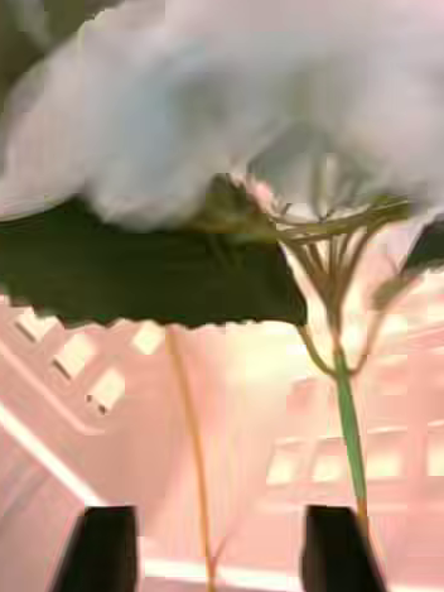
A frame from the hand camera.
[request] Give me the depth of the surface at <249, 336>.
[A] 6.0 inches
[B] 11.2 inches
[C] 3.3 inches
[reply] [B] 11.2 inches
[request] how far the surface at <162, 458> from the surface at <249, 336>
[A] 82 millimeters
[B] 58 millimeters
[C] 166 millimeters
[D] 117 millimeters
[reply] [A] 82 millimeters
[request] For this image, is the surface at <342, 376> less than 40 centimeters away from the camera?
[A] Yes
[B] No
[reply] [A] Yes
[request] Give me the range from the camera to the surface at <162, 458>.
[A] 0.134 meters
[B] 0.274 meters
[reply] [B] 0.274 meters
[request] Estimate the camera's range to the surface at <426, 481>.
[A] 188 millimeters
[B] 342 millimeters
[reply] [A] 188 millimeters
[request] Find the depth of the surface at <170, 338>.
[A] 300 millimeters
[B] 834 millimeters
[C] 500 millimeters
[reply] [A] 300 millimeters
